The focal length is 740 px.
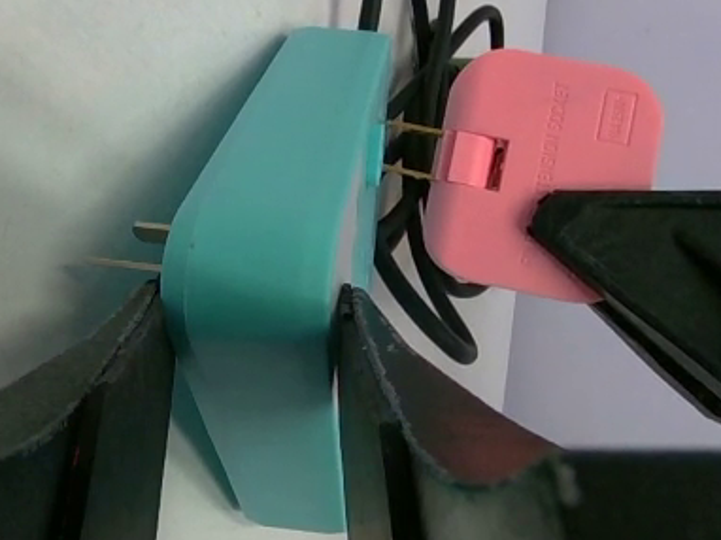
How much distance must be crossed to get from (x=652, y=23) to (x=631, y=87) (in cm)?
70.6

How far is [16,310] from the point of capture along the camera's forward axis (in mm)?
135

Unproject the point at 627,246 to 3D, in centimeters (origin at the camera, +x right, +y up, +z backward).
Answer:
(6.7, 0.6, -19.4)

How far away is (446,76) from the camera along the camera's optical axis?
0.336 m

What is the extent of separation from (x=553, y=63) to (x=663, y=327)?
0.073 meters

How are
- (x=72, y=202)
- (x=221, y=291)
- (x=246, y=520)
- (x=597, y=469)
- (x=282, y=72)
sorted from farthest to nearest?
(x=246, y=520) → (x=282, y=72) → (x=72, y=202) → (x=221, y=291) → (x=597, y=469)

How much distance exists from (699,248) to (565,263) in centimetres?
3.2

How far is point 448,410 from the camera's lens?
8.7 cm

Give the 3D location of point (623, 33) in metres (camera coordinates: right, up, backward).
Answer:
(0.290, 0.263, -0.828)

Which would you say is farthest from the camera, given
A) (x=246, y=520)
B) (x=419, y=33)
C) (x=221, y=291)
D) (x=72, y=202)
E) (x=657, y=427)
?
(x=657, y=427)

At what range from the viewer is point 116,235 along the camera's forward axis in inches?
6.33

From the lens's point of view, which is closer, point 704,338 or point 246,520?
point 704,338

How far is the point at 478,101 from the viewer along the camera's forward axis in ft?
0.658

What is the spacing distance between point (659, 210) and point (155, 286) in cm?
12.8

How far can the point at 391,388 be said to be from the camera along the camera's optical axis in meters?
0.093

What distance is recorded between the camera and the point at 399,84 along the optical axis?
0.339 meters

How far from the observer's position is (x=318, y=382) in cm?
14.1

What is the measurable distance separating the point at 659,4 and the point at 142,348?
0.856 metres

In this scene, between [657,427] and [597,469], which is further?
[657,427]

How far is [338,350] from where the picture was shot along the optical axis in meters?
0.135

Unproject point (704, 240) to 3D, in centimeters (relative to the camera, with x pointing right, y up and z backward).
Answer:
(8.5, 0.8, -19.2)

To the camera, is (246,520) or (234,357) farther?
(246,520)

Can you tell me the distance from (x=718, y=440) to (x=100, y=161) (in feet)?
2.257
